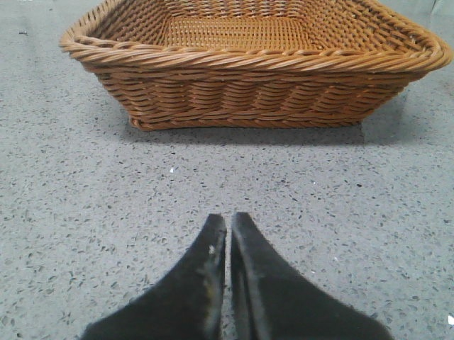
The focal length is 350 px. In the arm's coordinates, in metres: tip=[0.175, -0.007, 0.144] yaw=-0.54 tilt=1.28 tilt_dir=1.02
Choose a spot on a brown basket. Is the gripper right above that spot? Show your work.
Brown basket: pixel (183, 63)
Where the gripper would land: (219, 317)
Gap right in the image ~ -0.024 m
Gap up in the image ~ 0.110 m
Image right, in the arm's axes = (cos(yaw), sin(yaw)) = (cos(-0.54), sin(-0.54)) = (0.858, -0.514)
Image up, in the arm's axes = (-sin(yaw), cos(yaw)) = (0.514, 0.858)
Move = gap right * image right + gap up * image up = -0.024 * (0.858, -0.514) + 0.110 * (0.514, 0.858) = (0.036, 0.107) m
Target = tip + move = (0.175, -0.007) + (0.036, 0.107) = (0.211, 0.100) m
Distance to move = sqrt(0.036**2 + 0.107**2) = 0.113 m
Lined up (within 0.02 m)? 0.113 >= 0.02, so no
